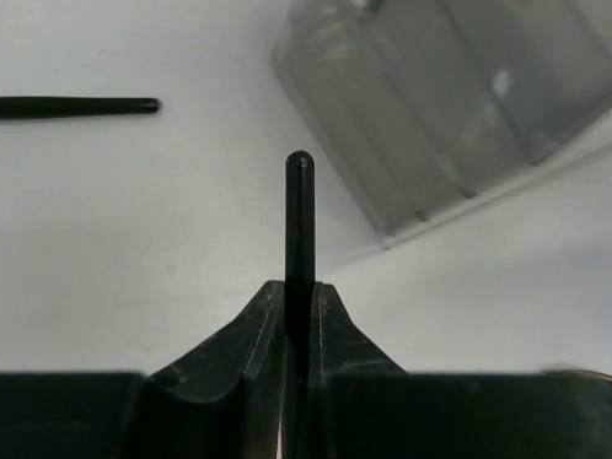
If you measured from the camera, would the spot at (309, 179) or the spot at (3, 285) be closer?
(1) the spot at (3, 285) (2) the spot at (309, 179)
(2)
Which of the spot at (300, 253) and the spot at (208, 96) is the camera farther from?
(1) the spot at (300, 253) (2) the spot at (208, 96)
(2)
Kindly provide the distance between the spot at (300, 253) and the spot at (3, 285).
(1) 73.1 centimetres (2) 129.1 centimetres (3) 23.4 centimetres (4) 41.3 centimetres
(3)
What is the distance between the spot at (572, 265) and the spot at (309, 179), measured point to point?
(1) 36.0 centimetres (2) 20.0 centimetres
(1)
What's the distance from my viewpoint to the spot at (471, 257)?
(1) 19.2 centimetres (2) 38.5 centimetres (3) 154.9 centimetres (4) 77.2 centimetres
(2)
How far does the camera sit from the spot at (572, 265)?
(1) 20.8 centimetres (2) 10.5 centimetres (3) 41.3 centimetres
(3)
